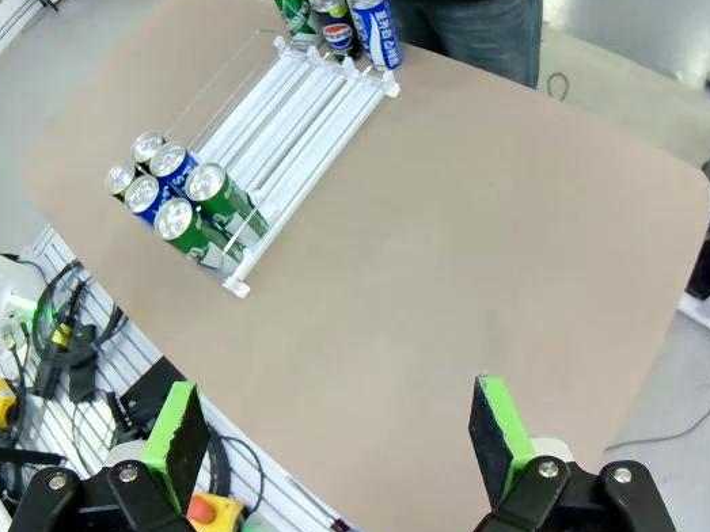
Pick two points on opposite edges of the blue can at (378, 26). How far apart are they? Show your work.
Physical size ~ 5.3 cm
Edges: (358, 32), (394, 23)
Size in the image = sqrt((394 - 358)**2 + (32 - 23)**2) = 37 px
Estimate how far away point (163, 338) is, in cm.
64.3
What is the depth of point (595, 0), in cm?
183.1
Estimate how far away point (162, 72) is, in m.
0.90
